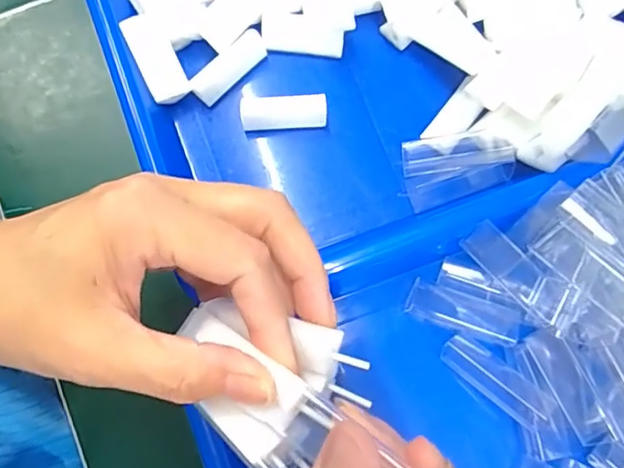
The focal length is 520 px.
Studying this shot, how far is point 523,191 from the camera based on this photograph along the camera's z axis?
0.26 m

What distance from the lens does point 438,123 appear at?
0.919 feet

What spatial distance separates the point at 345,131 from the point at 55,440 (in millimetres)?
217

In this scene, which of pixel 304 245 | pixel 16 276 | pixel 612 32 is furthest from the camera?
pixel 612 32

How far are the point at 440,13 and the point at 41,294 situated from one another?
0.24 metres

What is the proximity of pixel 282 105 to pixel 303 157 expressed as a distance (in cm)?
3.1

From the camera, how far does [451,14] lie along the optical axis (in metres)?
0.28

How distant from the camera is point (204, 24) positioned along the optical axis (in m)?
0.28

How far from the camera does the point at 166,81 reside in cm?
27.5

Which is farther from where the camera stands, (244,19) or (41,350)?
(244,19)

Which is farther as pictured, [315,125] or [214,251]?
[315,125]

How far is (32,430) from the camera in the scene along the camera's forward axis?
0.24 meters

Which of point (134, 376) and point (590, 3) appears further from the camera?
point (590, 3)

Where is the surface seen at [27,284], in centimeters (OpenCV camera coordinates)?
(-8.9, 1.6, 16.4)

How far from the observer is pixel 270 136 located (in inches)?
11.31

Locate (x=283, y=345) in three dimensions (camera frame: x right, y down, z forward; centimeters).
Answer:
(-1.0, 3.9, 18.2)

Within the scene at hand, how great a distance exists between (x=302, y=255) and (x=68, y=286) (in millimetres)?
79

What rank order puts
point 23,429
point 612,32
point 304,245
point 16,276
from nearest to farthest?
point 16,276
point 304,245
point 23,429
point 612,32

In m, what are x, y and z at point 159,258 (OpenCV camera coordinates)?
(-0.049, 0.008, 0.166)

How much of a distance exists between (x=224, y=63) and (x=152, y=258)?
6.16 inches

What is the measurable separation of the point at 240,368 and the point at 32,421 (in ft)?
0.43

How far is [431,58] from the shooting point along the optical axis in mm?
291

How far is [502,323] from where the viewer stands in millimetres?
265
